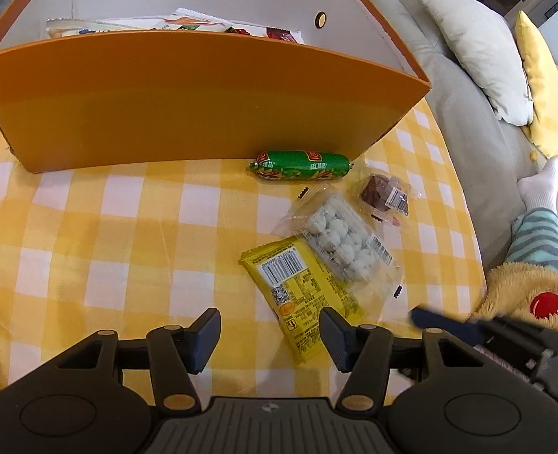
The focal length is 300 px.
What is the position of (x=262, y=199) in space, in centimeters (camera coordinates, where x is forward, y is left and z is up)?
(23.3, 1.2, 2.1)

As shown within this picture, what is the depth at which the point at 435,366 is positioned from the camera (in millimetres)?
69

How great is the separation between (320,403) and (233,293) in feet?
0.480

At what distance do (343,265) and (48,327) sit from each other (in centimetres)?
20.7

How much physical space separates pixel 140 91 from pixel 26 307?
0.153 m

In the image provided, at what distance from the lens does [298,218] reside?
0.237m

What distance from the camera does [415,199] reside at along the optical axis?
30.2 centimetres

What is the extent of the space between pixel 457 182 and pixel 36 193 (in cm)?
45.6

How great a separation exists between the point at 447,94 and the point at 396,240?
18.80 inches

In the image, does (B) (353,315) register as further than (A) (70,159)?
Yes

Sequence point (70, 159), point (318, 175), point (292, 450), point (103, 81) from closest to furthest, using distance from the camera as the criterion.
point (292, 450), point (103, 81), point (70, 159), point (318, 175)

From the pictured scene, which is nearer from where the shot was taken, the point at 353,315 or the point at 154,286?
the point at 154,286

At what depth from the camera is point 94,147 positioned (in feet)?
0.567

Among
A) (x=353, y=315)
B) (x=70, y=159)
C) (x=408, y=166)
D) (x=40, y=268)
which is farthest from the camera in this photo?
(x=408, y=166)

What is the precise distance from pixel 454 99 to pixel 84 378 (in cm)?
71.2

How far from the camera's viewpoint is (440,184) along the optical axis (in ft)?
1.098

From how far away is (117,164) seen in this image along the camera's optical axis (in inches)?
7.83

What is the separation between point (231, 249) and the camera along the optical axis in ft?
0.689

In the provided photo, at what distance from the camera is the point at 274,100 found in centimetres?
18.0

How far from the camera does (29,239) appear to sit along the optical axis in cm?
15.6

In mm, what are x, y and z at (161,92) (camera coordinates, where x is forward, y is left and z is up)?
(149, 64, 76)

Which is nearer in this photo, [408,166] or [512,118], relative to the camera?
[408,166]

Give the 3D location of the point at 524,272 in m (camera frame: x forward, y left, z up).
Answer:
(0.285, -0.308, -0.051)
